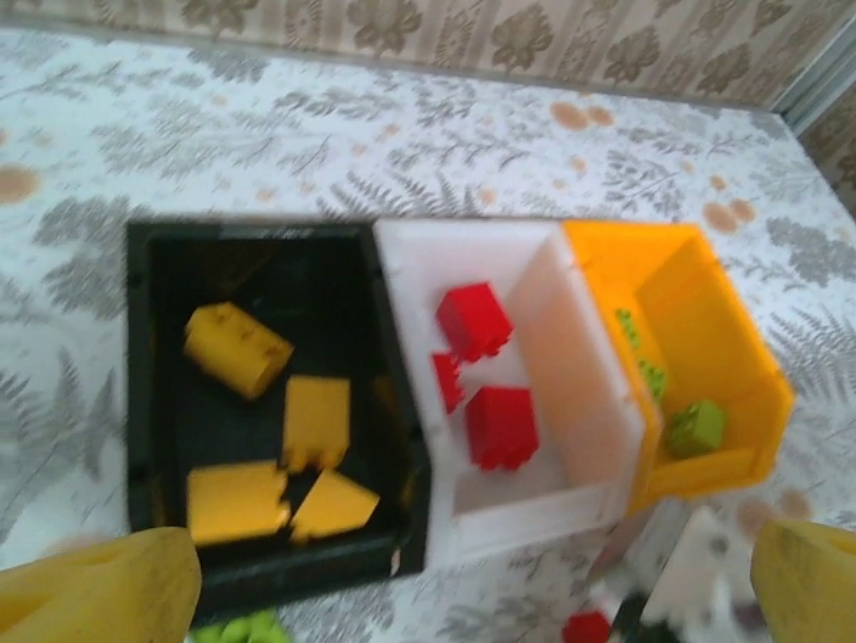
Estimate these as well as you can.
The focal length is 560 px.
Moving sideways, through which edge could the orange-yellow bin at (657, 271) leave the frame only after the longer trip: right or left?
Left.
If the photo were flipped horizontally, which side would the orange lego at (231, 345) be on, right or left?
Right.
